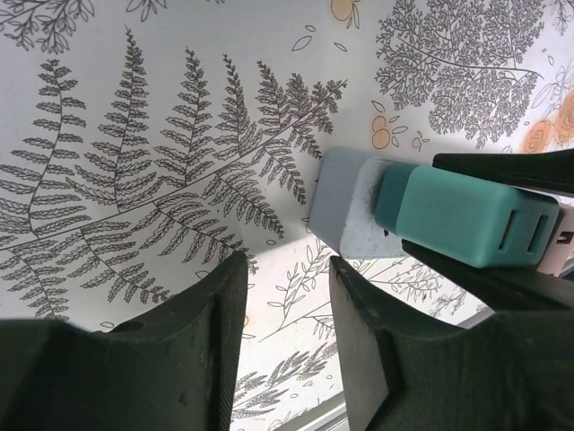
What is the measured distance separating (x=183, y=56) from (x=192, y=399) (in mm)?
99

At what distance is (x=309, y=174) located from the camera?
15.4 cm

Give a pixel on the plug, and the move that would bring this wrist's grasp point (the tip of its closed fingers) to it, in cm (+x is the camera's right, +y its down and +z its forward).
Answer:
(466, 215), offset (5.4, -1.9, -4.4)

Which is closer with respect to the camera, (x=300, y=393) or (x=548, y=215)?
(x=548, y=215)

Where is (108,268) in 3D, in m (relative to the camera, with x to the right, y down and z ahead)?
(-0.063, 0.019, 0.126)

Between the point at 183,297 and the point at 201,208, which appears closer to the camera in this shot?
the point at 183,297

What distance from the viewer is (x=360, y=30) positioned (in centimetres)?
14.1

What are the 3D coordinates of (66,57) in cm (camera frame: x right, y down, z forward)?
(-6.1, -4.5, 9.9)

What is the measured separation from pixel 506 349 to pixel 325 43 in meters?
0.130

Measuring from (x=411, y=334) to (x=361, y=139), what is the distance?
11.4cm

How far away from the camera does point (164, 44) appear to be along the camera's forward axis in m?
0.109

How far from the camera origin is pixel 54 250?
0.377 feet

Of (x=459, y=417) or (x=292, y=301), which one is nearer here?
(x=459, y=417)

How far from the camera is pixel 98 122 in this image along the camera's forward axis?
0.108m

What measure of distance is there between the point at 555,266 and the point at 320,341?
11.8 cm

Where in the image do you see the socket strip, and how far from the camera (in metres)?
[345,206], 0.138 metres

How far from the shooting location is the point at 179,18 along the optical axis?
109 mm

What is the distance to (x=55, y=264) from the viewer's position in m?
0.117

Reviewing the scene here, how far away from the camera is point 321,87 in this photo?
14.2 centimetres
